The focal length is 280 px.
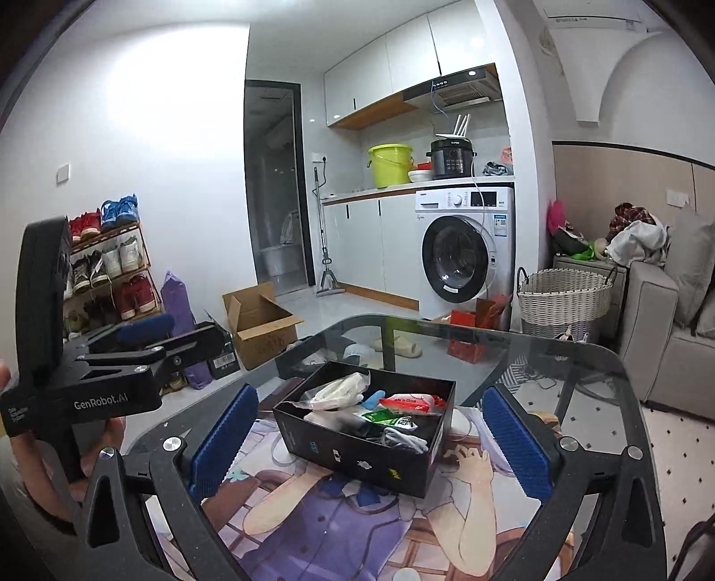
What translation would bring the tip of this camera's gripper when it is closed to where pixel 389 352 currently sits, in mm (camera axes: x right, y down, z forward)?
(49, 82, 619)

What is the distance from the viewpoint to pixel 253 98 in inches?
68.30

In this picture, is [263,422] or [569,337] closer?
[263,422]

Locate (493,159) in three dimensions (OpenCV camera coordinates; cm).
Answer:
(87.7, -107.3, 161.1)

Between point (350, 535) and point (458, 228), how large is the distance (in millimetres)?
1383

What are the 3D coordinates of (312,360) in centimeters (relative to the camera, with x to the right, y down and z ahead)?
(-13.0, 11.4, 59.7)

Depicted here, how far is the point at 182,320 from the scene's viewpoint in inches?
42.15

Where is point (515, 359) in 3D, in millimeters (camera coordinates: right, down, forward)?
(313, 109, 527)

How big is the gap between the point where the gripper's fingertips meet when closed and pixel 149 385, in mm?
106

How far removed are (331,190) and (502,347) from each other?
2.361 metres

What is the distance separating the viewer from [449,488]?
0.762 ft

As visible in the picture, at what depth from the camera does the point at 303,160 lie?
7.228 feet

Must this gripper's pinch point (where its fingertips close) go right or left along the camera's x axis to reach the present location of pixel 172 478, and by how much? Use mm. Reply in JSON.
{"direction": "left", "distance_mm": 54}

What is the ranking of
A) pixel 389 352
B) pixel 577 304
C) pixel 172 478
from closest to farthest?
pixel 172 478, pixel 389 352, pixel 577 304

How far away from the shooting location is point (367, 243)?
2.138 metres

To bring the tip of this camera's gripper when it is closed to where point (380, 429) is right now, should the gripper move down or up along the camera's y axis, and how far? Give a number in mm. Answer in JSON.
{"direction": "down", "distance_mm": 80}

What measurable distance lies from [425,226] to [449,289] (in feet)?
1.301

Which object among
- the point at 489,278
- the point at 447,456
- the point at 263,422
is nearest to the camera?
the point at 447,456

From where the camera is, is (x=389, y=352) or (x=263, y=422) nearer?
(x=263, y=422)

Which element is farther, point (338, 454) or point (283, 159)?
point (283, 159)

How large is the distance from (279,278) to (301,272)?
224 millimetres

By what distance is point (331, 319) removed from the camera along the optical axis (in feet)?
6.379

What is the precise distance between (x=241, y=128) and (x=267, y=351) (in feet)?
4.417

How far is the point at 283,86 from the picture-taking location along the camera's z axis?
1.851m

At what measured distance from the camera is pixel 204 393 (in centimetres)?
110.8

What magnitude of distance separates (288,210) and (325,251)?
21.00 inches

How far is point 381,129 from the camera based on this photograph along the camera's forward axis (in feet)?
7.381
